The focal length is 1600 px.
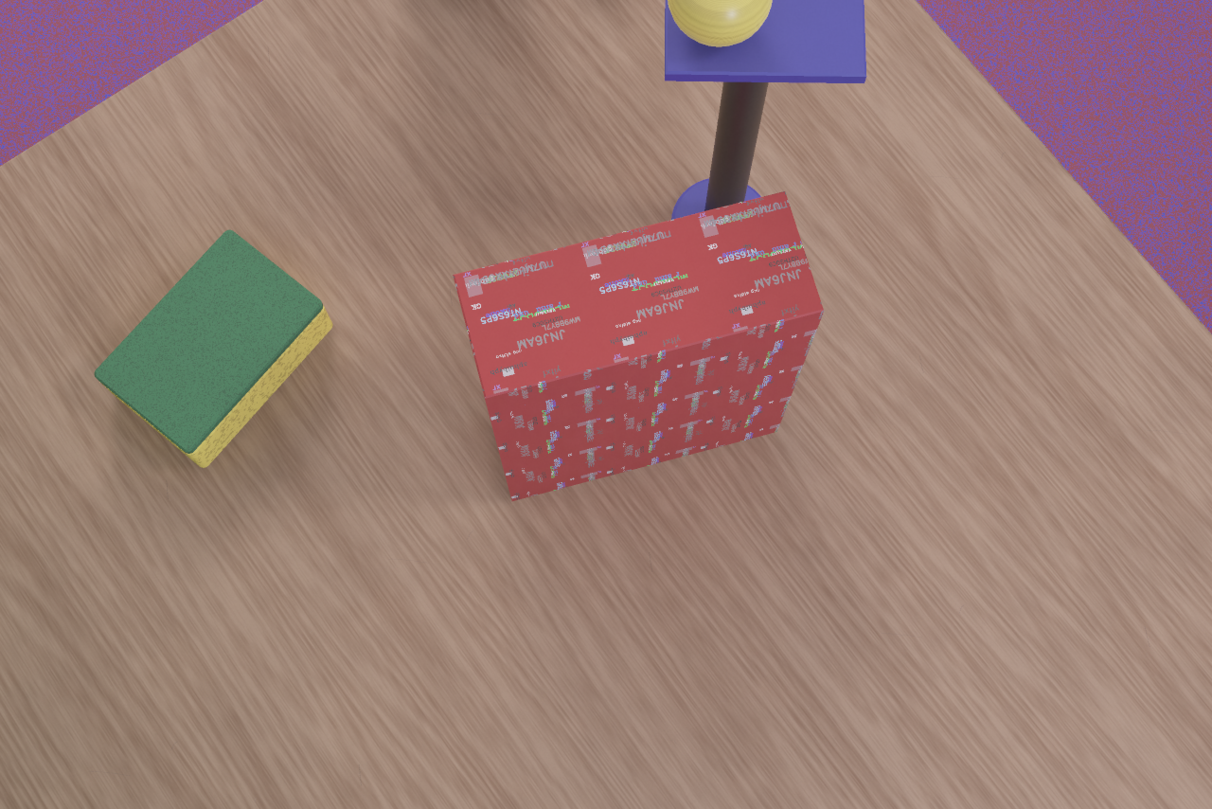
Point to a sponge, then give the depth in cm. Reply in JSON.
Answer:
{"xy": [215, 348], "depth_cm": 88.0}

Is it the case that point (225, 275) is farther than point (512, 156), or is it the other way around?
point (512, 156)

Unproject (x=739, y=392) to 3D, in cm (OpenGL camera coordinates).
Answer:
(6.7, 0.6, -80.2)

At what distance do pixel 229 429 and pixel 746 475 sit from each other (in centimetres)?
29.0

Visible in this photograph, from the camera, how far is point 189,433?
867 mm

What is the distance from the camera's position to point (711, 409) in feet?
2.689

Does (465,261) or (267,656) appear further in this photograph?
(465,261)

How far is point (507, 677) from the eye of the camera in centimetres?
86.9

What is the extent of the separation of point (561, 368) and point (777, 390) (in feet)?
0.525

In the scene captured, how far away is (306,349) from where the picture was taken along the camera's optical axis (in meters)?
0.910

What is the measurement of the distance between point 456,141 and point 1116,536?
44.3 cm

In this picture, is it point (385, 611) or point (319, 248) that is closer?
point (385, 611)

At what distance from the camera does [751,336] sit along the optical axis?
0.716 m

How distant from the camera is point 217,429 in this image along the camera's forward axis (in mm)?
876

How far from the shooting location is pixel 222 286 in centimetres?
89.0

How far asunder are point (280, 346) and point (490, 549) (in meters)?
0.161

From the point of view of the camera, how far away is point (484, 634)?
0.875 meters

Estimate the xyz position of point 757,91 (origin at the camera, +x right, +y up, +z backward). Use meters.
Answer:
(0.071, 0.147, -0.755)
